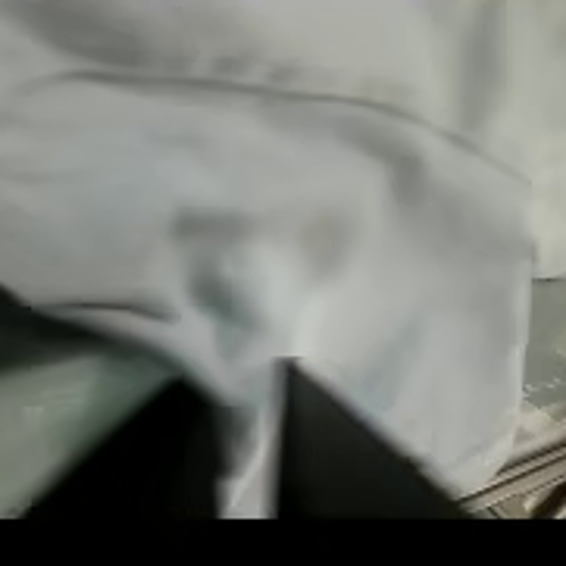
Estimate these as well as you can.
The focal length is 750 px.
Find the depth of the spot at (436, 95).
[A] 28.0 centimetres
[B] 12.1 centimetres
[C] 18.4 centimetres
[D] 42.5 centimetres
C

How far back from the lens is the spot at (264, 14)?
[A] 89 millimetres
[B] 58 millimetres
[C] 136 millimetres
C

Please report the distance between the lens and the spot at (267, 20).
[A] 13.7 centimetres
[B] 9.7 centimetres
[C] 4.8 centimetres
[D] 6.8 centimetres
A

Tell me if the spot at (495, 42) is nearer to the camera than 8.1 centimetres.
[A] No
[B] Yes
A

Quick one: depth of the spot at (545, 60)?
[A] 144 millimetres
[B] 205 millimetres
B

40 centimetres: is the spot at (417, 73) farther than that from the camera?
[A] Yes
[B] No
B

